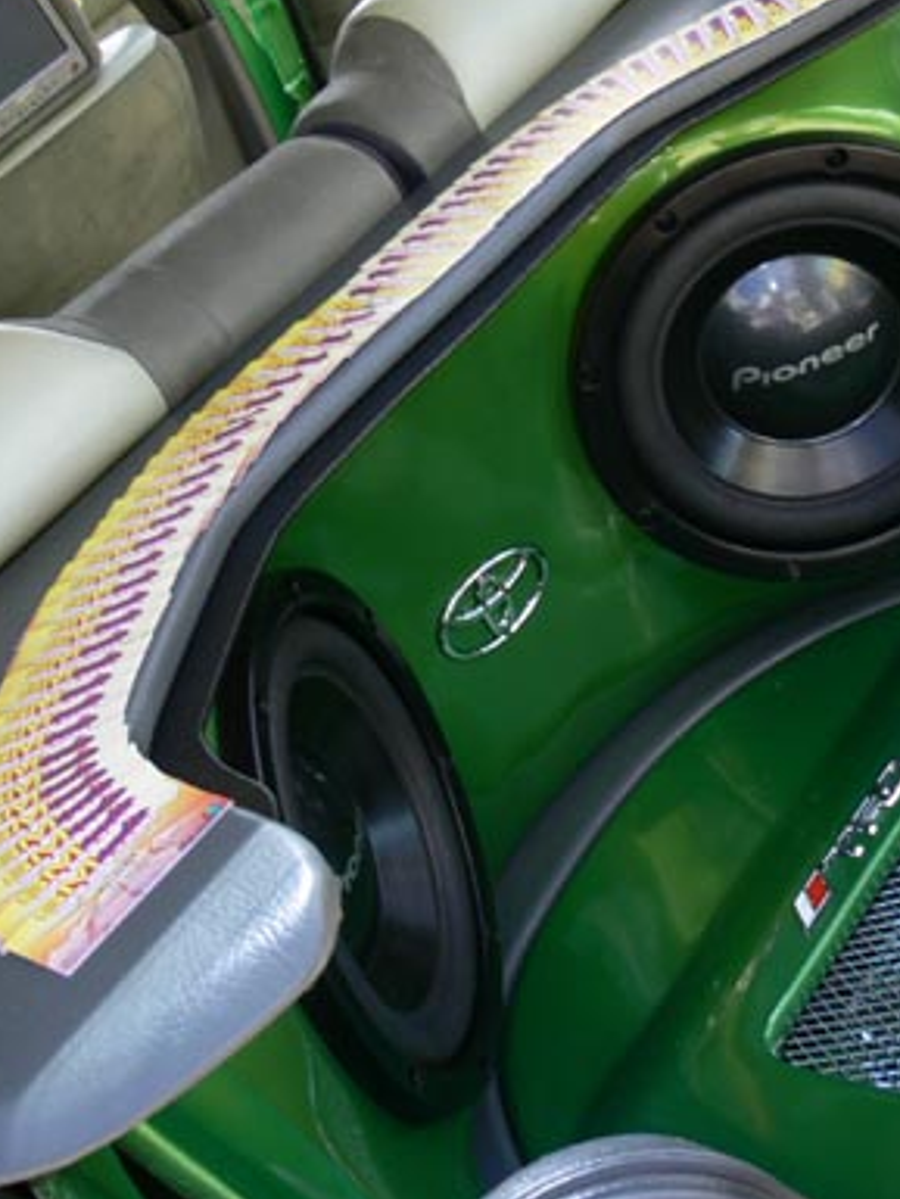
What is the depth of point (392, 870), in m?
1.089
